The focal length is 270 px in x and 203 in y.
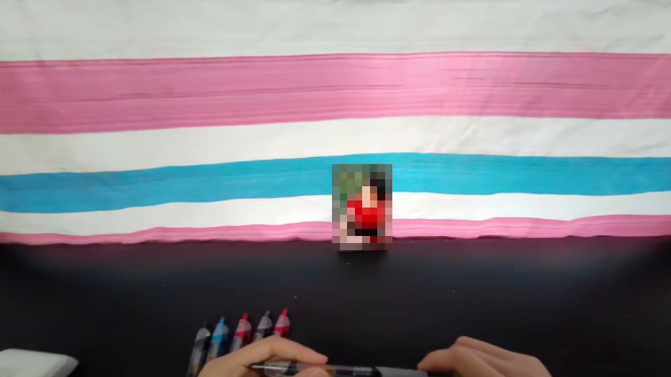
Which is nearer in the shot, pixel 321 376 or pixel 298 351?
pixel 321 376

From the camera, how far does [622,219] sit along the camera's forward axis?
38.9 cm

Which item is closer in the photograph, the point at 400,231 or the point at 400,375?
the point at 400,375

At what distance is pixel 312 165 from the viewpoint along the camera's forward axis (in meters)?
0.366

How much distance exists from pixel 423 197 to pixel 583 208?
0.809ft

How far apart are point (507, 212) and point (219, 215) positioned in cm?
42.0

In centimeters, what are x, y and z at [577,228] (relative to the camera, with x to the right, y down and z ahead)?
(39.5, 8.4, 39.9)

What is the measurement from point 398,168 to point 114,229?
0.411 metres

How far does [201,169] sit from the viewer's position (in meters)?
0.356

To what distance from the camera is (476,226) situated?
0.404 meters

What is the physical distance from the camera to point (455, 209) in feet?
1.280

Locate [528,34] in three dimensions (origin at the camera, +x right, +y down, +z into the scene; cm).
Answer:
(17.4, -17.9, 26.1)

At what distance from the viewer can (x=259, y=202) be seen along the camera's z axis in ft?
1.273

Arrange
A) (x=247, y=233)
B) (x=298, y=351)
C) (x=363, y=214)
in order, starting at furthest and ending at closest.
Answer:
(x=247, y=233) → (x=363, y=214) → (x=298, y=351)

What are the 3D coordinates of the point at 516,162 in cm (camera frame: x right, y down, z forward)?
(22.8, -4.2, 33.3)

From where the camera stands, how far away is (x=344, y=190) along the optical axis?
35.4cm

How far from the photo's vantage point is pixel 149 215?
39.5 cm

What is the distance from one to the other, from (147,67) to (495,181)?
0.396m

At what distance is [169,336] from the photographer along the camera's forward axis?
394 millimetres

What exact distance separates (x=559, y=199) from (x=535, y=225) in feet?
0.202

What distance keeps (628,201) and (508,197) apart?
185 millimetres

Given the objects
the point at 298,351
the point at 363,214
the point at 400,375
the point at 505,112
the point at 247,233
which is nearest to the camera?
the point at 400,375

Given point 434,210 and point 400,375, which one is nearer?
point 400,375
